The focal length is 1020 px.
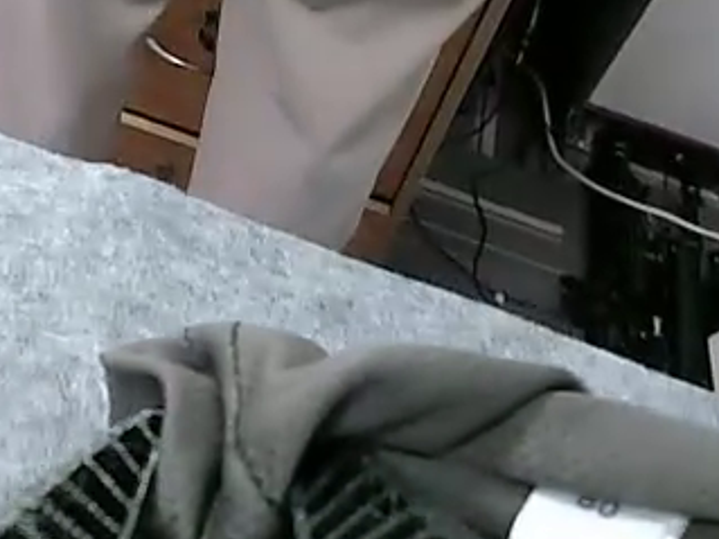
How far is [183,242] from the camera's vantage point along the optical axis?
252 mm

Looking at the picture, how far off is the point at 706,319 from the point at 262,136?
2.056 ft

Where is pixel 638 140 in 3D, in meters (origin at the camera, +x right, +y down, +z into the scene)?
(0.339, -0.157, 1.289)

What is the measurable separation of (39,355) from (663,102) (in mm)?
1173

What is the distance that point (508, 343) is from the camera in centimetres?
25.7

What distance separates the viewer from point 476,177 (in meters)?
1.24

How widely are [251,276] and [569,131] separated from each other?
3.638 ft

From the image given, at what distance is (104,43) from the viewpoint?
0.57 meters

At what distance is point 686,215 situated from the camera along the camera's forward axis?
1208 mm

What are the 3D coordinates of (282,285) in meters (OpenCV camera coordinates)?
(-0.019, 0.004, 0.251)

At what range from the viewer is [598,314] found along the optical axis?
109.5 centimetres

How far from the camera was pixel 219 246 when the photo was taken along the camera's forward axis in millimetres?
254

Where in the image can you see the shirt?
(629,481)

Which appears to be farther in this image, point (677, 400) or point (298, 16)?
point (298, 16)

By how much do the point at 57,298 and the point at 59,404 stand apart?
2.9cm

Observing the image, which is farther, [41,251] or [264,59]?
[264,59]

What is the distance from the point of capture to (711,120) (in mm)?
1279
